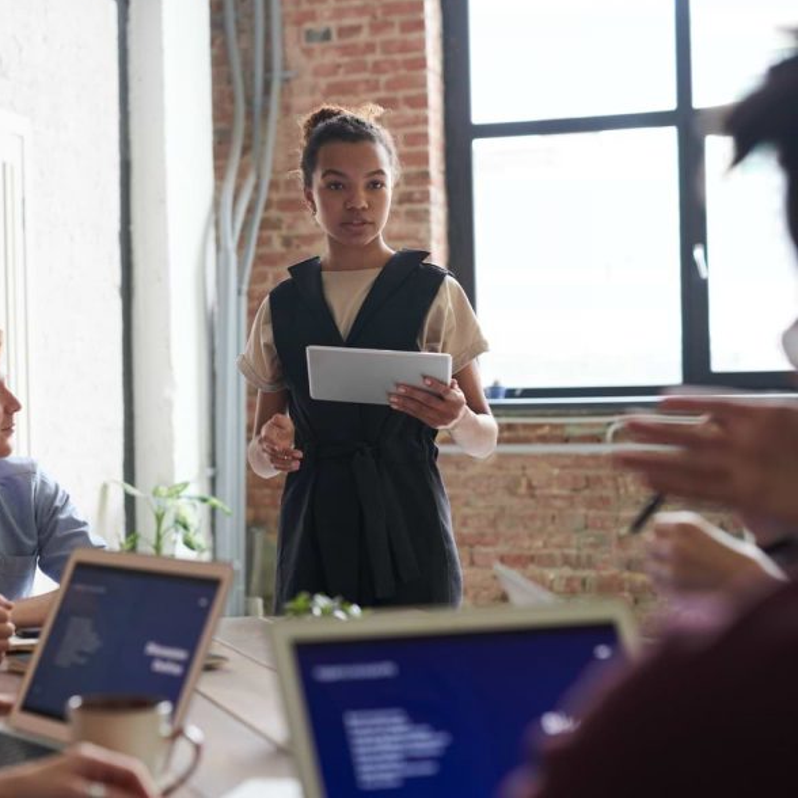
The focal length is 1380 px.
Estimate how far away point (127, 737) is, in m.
1.24
